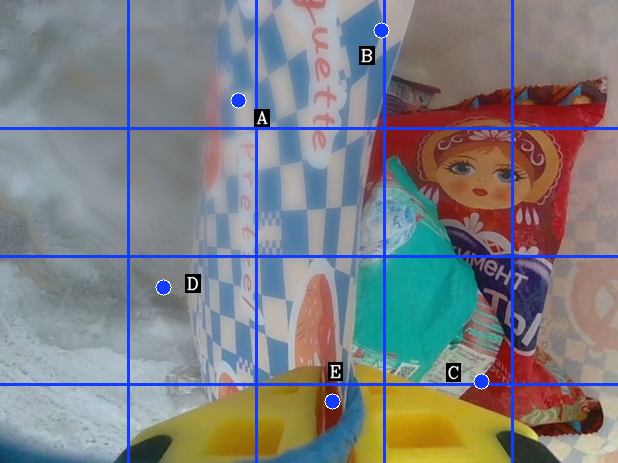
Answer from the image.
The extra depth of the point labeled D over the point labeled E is 8.8 inches.
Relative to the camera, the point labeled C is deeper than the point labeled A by 3.6 inches.
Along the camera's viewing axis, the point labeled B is 3.0 inches out.
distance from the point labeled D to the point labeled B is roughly 10.6 inches
